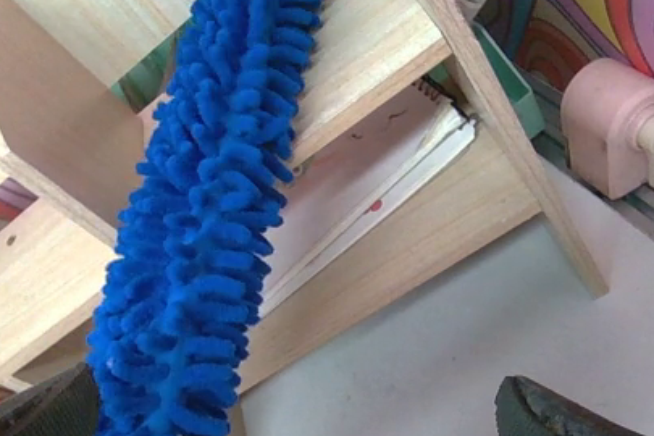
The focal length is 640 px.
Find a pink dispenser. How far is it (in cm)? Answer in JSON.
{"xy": [622, 131], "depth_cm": 44.0}
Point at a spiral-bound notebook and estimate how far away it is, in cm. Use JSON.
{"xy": [343, 192], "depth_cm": 43.5}
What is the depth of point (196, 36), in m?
0.32
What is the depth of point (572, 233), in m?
0.39
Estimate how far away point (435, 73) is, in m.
0.43
